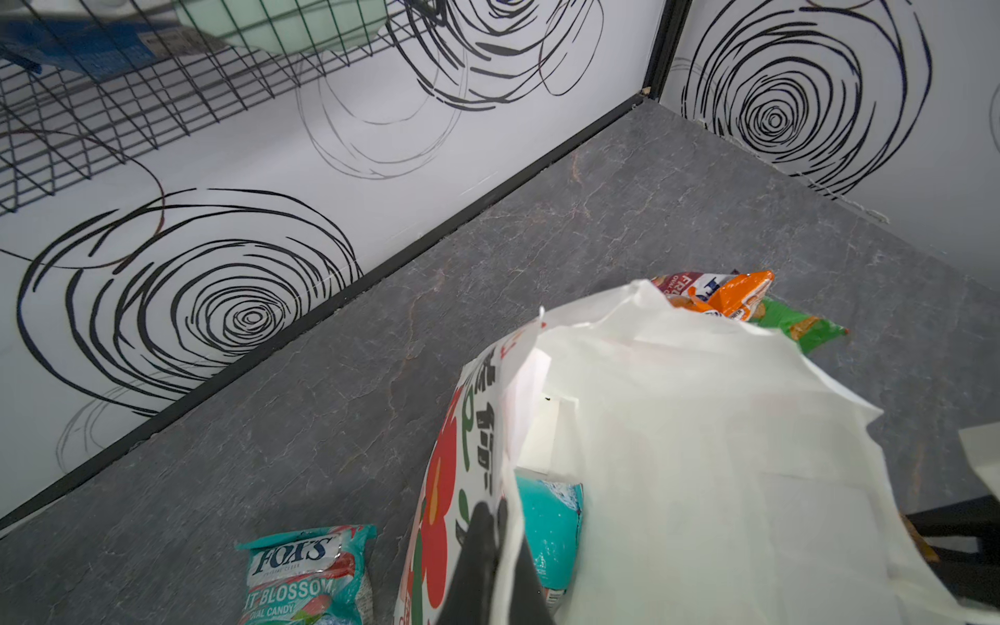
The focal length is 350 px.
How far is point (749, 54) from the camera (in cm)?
53.8
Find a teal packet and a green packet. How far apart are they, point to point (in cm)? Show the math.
Teal packet: pixel (307, 580), depth ≈ 28.0 cm
Green packet: pixel (810, 330), depth ≈ 34.8 cm
Gap across the image ≈ 50.0 cm
Depth gap = 34.8 − 28.0 = 6.8 cm
Distance = √(gap across the image² + depth gap²) = √(50.0² + 6.8²) = 50.5 cm
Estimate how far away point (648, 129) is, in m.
0.59
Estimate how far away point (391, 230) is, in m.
0.50
